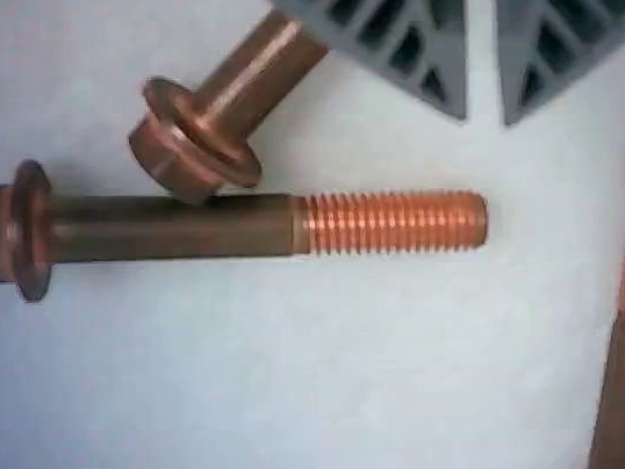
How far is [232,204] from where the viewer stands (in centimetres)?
18.3

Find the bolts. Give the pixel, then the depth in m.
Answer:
[223,225], 0.181 m

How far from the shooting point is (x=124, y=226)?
0.179 m

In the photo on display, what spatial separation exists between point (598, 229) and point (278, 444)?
14.5 cm

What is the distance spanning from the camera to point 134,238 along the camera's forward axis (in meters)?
0.180

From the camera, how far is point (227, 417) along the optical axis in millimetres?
197

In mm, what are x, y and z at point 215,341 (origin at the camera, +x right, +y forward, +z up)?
(-37, 202, -41)

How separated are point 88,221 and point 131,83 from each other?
0.064m

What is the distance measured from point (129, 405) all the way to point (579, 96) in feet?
0.697

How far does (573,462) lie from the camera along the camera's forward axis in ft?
0.624

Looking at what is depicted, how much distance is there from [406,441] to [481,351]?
0.043 meters

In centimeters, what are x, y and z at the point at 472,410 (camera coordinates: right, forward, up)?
(5.8, 19.5, -6.4)

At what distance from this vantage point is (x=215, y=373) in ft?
0.657

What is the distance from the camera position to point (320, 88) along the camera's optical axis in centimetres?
21.0

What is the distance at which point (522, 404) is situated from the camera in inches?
7.65
